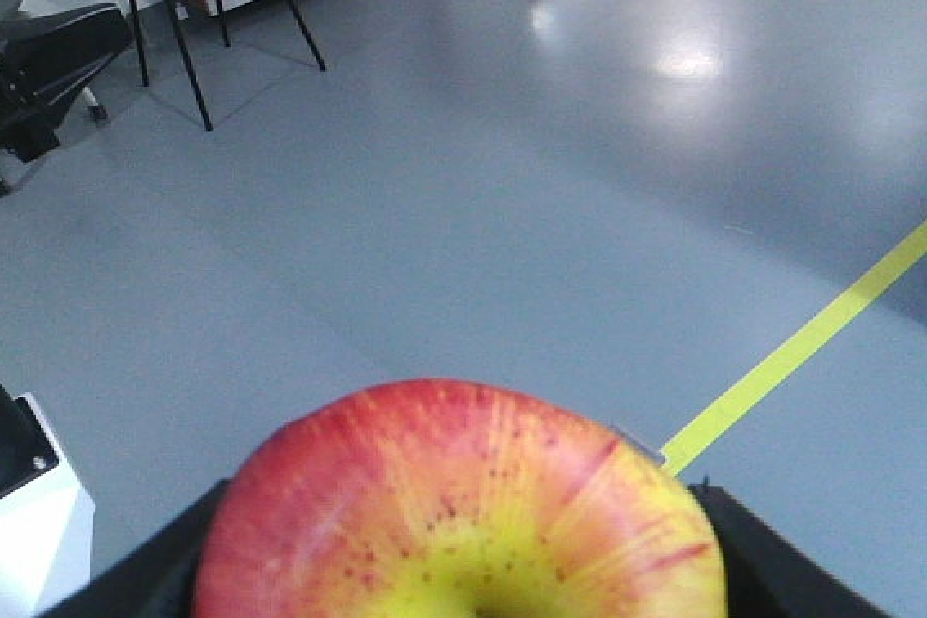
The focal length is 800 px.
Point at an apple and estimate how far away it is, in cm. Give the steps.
Pixel: (448, 569)
Edges: (198, 568), (721, 568)
Size in pixels = 721 - 198 = 523 px
Physical size ~ 5.9 cm
Distance = focal length * physical size / size in pixels = 800 * 5.9 / 523 = 9.0 cm
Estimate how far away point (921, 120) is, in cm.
212.3
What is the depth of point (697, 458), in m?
1.41
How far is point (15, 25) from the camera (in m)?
0.43
